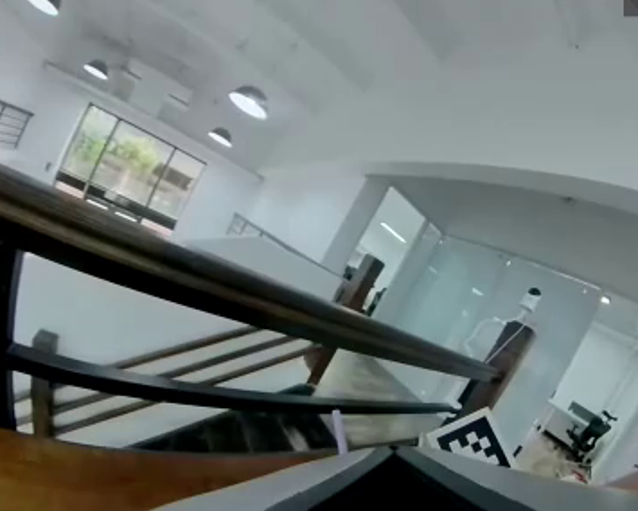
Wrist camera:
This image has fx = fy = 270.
At what distance from the camera does the surface at <229, 202> appear? Tell me briefly.
Answer: The depth is 7.7 meters.
distance camera the surface at <363, 96>
Tell me briefly.
Answer: Its depth is about 3.9 meters.
For this image, determine the depth of the surface at <311, 121>. Tell me briefly.
Answer: About 5.3 meters from the camera.
Compare the depth of the surface at <554, 184> and the surface at <175, 234>. Which is farther? Tell me briefly.
Answer: The surface at <175, 234>.
For the surface at <254, 159> and the surface at <214, 324>, whose distance to the camera is larger? Tell me briefly.
Answer: The surface at <254, 159> is the more distant one.
what is distance between the surface at <311, 121> and the surface at <363, 96>
Tell me briefly.
Answer: Just about 1.7 meters.
